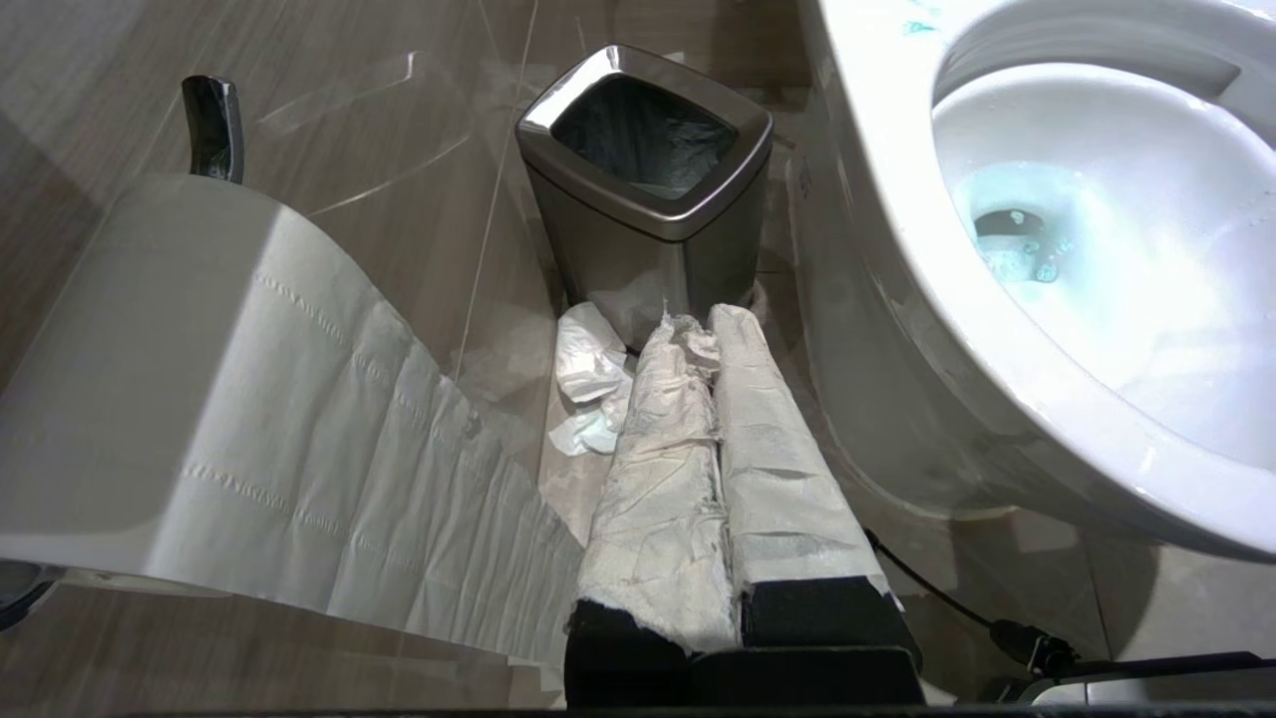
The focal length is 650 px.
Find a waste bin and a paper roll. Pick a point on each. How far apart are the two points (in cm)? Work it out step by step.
Waste bin: at (644, 141), depth ~ 73.4 cm
Paper roll: at (250, 455), depth ~ 17.0 cm
Offset across the image ~ 29.7 cm
Depth offset = 73.4 - 17.0 = 56.4 cm
Straight-line distance = sqrt(offset across the image**2 + depth offset**2) = sqrt(29.7**2 + 56.4**2) = 63.7 cm
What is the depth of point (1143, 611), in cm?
70.1
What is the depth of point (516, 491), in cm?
39.0
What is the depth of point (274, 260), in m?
0.183
